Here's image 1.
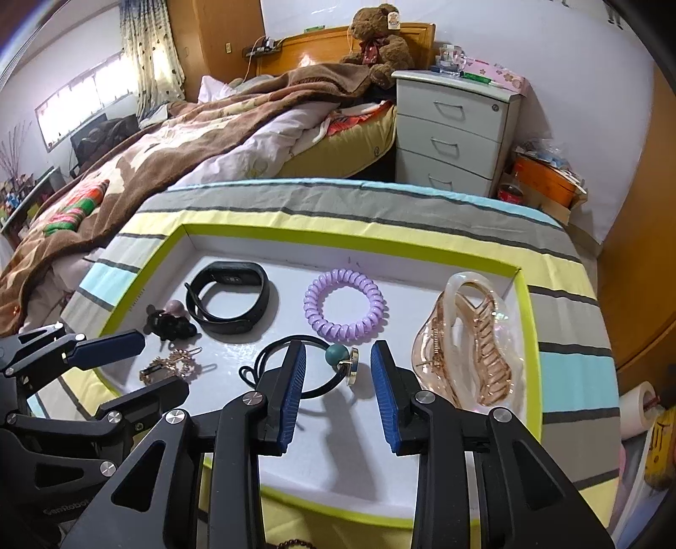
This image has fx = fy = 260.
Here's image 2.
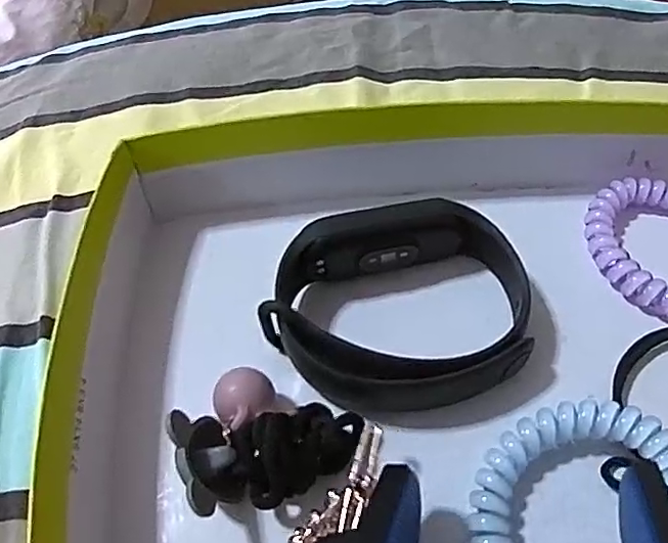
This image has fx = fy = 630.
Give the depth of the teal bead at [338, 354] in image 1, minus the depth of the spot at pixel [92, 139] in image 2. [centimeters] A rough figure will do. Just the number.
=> -9
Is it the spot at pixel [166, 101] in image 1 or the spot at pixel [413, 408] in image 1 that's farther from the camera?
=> spot at pixel [166, 101] in image 1
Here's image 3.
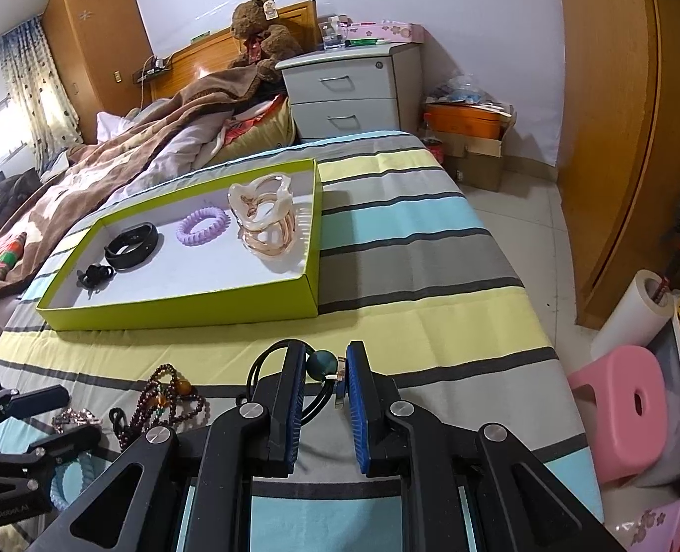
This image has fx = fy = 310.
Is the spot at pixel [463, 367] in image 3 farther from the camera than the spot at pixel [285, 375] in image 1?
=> Yes.
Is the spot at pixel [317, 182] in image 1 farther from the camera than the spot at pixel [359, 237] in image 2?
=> Yes.
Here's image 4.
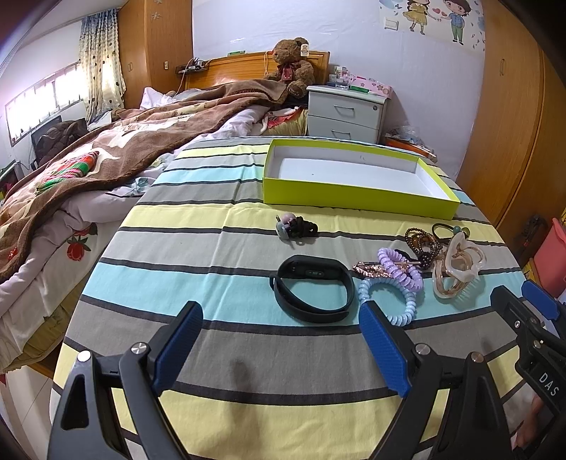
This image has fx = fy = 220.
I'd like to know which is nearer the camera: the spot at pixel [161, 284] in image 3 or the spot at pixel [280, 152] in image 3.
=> spot at pixel [161, 284] in image 3
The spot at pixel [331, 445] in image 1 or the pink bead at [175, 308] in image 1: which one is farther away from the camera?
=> pink bead at [175, 308] in image 1
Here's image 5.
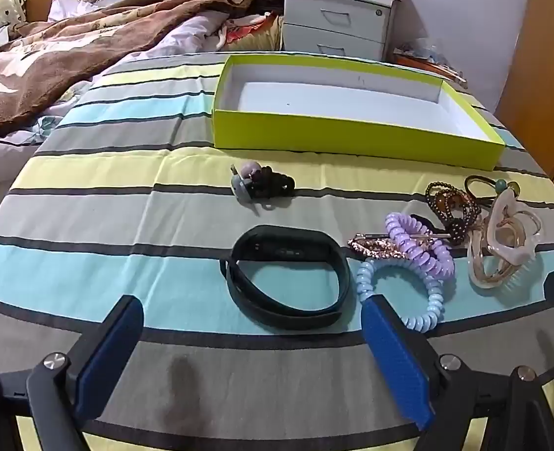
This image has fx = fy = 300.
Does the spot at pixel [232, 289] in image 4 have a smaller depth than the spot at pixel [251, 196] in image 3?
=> Yes.
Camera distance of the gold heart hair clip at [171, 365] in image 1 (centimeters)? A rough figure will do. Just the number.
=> 15
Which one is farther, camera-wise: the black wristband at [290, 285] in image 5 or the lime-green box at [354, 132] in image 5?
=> lime-green box
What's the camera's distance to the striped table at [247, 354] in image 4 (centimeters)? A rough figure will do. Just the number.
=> 13
